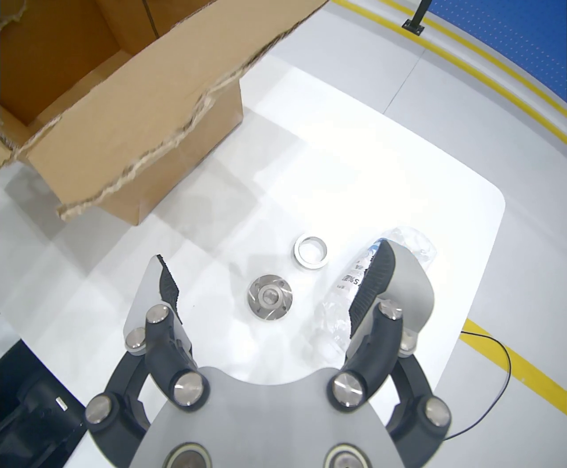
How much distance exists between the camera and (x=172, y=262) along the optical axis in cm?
28.2

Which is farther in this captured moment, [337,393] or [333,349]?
[333,349]

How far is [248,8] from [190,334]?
327 mm

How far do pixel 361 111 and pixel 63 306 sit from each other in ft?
1.716

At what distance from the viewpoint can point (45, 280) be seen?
0.886ft

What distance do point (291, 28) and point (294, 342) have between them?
0.967ft

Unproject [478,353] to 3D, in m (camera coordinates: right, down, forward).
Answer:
(0.783, 0.459, 0.801)

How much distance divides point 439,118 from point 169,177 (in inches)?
58.87

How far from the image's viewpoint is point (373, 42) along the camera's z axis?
132.3cm

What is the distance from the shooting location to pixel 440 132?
3.714 feet

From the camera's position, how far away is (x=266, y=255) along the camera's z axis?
0.288m

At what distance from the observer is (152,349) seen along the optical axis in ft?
0.225

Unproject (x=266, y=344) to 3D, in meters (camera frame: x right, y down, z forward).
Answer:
(-0.016, 0.131, 0.259)

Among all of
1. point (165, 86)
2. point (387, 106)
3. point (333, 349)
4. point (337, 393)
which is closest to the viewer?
point (337, 393)

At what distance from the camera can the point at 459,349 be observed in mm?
801

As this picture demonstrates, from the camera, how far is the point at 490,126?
46.00 inches

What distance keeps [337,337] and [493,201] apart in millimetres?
331

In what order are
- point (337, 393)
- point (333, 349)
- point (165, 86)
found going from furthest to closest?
1. point (333, 349)
2. point (165, 86)
3. point (337, 393)

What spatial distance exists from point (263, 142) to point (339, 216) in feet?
0.544

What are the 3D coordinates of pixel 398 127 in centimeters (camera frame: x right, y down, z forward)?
(20.1, -18.1, 35.0)

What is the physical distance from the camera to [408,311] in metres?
0.078

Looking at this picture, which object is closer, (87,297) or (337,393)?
(337,393)

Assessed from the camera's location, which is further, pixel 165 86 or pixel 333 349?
pixel 333 349
